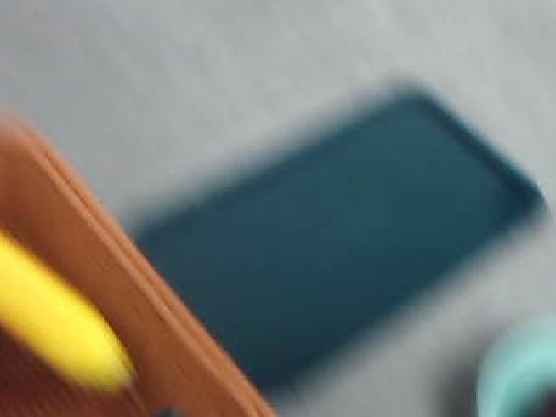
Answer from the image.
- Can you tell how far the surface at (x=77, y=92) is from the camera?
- 60.0 cm
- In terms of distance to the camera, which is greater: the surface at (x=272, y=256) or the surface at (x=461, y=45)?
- The surface at (x=461, y=45)
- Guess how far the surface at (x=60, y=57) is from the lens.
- 62.3 cm
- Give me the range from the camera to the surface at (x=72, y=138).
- 57.2 cm
